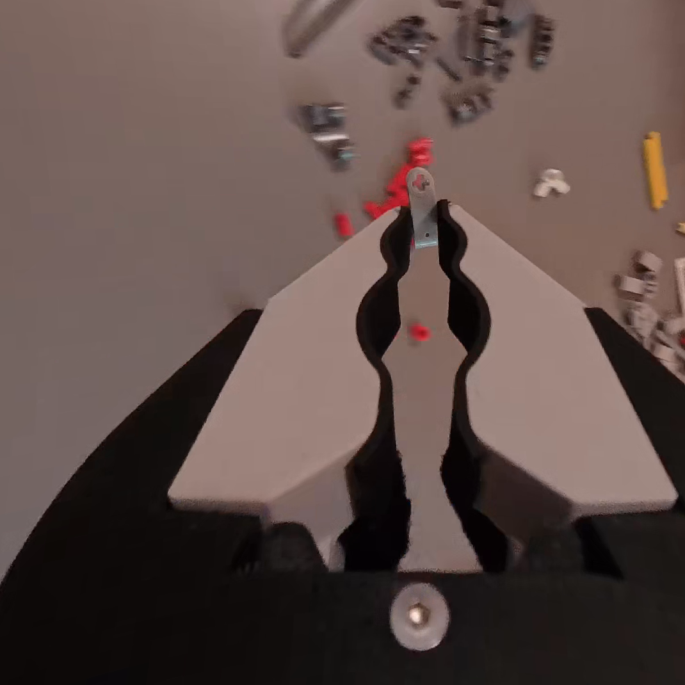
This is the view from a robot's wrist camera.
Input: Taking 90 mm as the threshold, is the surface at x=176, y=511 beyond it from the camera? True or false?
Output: False.
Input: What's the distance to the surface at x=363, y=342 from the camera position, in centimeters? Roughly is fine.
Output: Around 9 cm.
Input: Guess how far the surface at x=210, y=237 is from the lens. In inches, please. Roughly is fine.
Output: Around 9 in.
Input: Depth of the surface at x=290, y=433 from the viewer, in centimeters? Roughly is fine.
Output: Around 8 cm.
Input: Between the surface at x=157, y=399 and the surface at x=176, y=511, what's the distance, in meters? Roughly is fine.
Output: Around 0.02 m.
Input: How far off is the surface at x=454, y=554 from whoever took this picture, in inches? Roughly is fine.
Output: Around 11 in.
